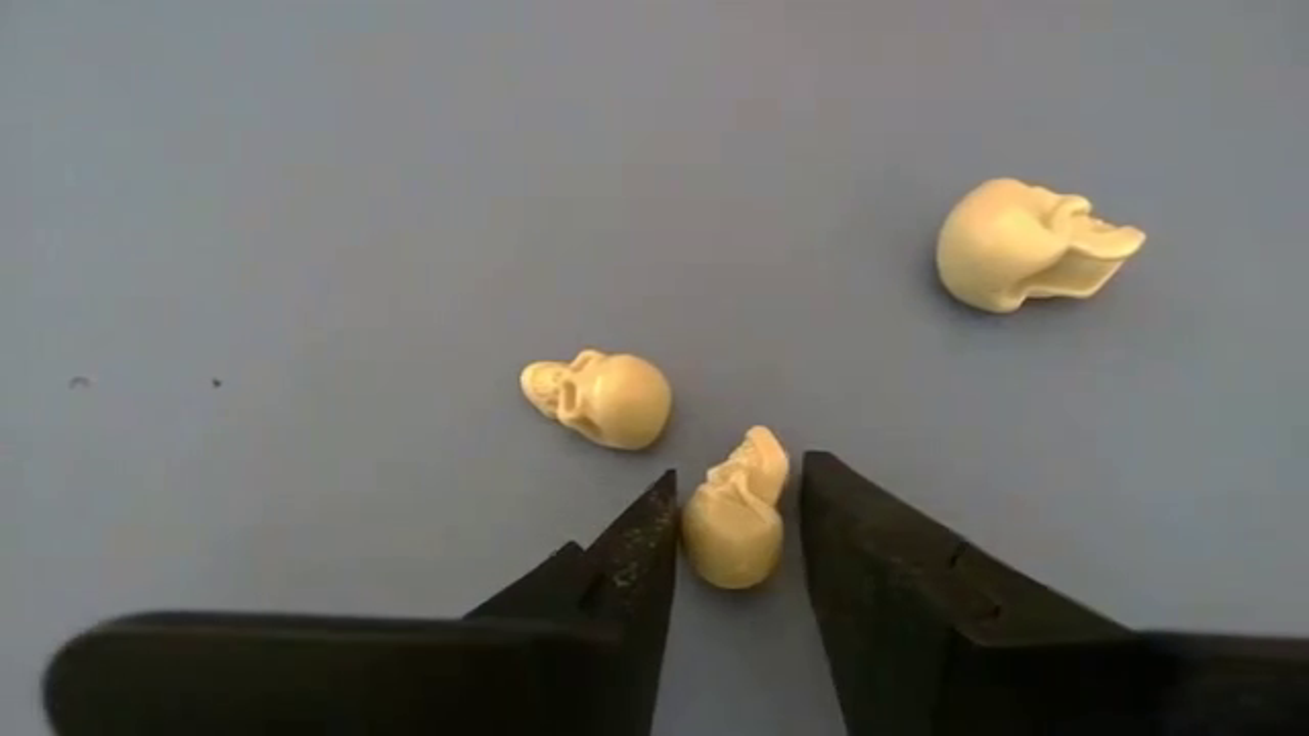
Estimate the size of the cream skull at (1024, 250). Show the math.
Physical size ≈ 3.0 cm
Opposite edges: (941, 230), (1113, 273)
Size in the image = √((1113 - 941)² + (273 - 230)²) = 177 px
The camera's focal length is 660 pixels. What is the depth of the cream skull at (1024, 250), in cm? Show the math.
Distance = focal length × physical size / size in the image = 660 × 3.0 / 177 = 11.2 cm
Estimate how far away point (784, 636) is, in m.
0.10
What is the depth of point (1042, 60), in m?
0.14
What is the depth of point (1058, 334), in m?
0.12
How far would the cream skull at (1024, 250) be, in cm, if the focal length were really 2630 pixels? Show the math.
Distance = focal length × physical size / size in the image = 2630 × 3.0 / 177 = 44.6 cm
